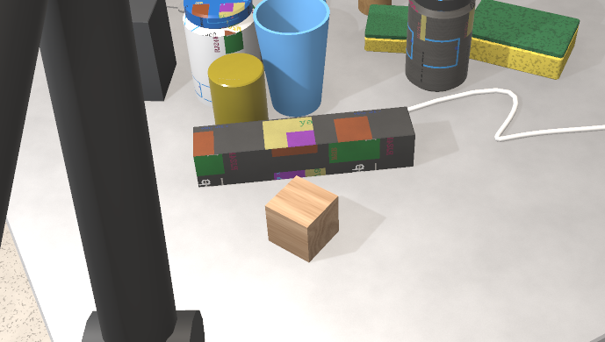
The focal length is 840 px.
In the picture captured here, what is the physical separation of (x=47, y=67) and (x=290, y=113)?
0.47 m

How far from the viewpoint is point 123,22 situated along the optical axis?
37.7 centimetres

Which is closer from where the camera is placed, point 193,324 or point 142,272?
point 142,272

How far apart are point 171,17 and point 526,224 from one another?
1.590ft

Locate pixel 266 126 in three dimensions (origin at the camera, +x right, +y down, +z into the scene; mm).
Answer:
(-33, -40, 768)

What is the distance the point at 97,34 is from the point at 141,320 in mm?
165

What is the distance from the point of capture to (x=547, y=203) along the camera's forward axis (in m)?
0.74

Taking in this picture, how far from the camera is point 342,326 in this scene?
654 mm

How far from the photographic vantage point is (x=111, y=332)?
0.46 metres

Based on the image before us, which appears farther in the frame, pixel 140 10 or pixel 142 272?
pixel 140 10

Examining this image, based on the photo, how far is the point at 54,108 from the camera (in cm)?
39.6

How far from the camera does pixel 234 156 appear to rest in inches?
29.47

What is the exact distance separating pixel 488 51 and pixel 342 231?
0.923ft

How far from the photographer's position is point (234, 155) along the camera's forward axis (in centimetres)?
74.8

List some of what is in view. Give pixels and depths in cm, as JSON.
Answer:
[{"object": "cup", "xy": [293, 51], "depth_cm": 77.3}, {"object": "box", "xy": [303, 146], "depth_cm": 74.9}]

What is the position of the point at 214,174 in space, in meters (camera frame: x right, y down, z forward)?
(-0.080, 0.004, 0.762)

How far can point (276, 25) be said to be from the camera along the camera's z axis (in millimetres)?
823
